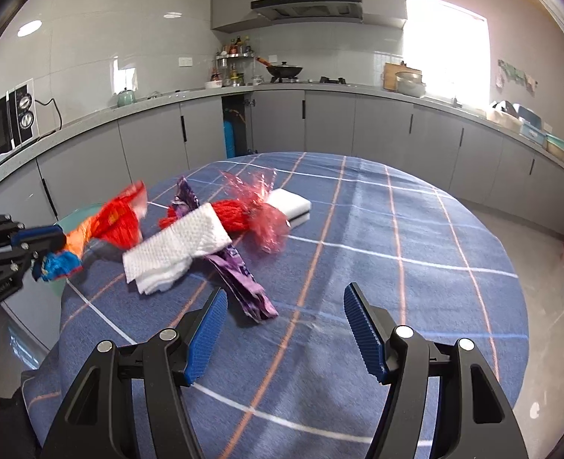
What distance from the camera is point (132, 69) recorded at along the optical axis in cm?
105.9

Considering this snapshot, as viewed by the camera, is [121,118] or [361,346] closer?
[361,346]

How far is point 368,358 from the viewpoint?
0.073m

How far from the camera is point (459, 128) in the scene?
3.928 ft

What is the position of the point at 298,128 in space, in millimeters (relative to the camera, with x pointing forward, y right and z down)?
(1695, 133, -796)

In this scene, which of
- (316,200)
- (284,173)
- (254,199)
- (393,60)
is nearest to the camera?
(254,199)

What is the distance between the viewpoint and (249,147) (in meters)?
1.936

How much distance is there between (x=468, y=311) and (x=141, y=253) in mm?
311

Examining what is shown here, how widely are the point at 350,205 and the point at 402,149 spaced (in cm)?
152.3

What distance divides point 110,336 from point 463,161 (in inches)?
80.24

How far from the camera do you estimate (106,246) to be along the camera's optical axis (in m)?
0.232

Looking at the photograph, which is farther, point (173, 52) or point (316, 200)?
point (173, 52)

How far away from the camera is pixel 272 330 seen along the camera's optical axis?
163 mm

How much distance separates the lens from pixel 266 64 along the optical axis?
150.9 cm

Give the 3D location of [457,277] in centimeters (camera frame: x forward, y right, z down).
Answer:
(18.9, 18.6, 5.1)

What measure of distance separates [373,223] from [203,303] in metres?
0.222

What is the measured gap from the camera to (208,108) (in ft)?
4.016

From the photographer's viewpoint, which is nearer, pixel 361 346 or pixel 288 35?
pixel 361 346

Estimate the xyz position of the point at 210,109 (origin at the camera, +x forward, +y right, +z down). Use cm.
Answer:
(124.6, -44.3, -74.6)

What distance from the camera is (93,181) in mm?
667

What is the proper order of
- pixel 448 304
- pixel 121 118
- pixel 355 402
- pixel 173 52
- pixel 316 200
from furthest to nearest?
1. pixel 173 52
2. pixel 121 118
3. pixel 316 200
4. pixel 448 304
5. pixel 355 402

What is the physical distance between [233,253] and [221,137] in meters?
1.438

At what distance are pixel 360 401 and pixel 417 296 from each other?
0.370ft
